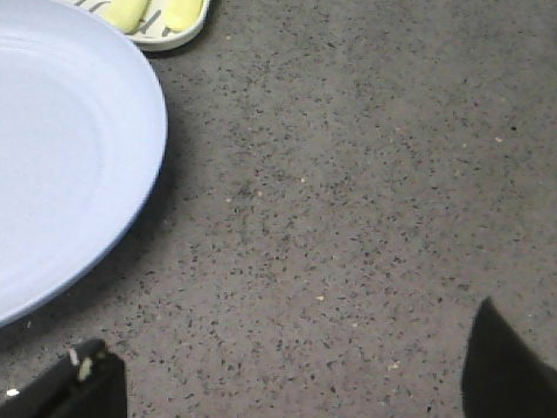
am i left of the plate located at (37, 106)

No.

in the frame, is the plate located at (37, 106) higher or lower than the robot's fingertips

Higher.

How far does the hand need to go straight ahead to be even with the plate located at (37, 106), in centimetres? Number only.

23.0

